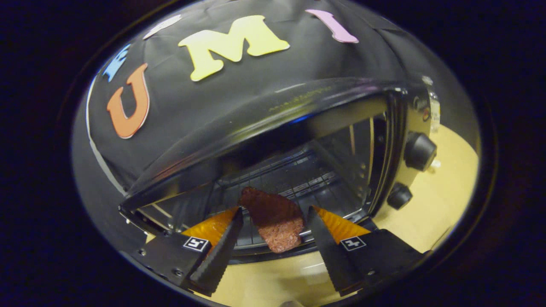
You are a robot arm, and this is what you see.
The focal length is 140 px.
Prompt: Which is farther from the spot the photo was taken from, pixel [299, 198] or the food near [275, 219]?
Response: Pixel [299, 198]

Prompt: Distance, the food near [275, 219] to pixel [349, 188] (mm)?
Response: Approx. 112 millimetres

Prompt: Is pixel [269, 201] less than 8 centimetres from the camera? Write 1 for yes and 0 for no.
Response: 0

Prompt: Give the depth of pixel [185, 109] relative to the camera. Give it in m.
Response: Approx. 0.354 metres

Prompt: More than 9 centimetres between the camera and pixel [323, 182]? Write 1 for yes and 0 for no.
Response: 1

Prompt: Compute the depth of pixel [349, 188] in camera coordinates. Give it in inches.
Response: Approx. 6.6 inches

